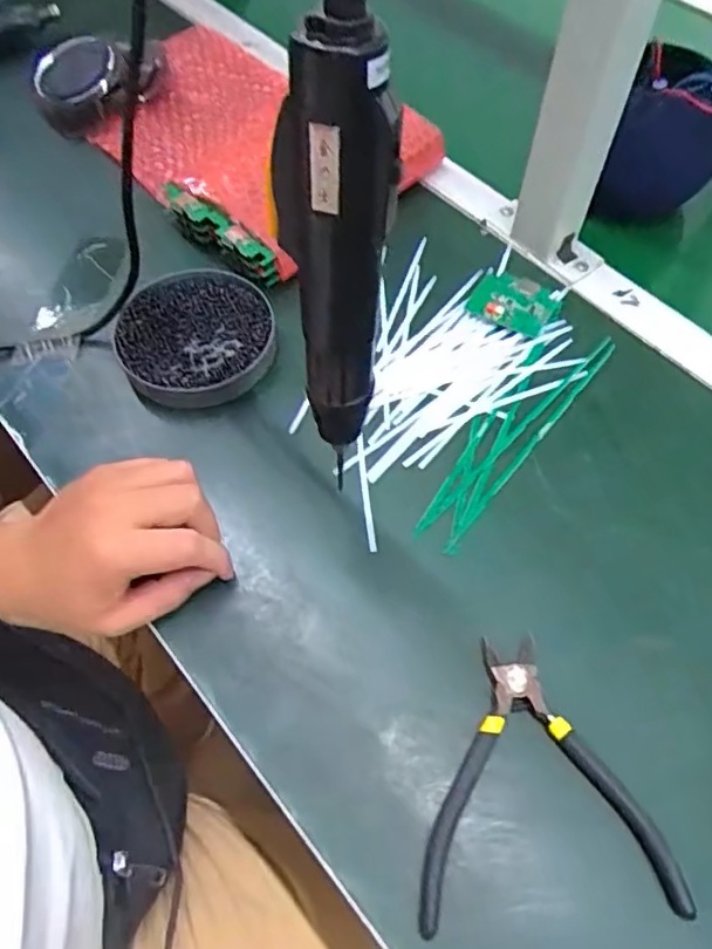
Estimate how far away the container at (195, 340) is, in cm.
48.4
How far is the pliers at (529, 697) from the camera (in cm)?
34.9
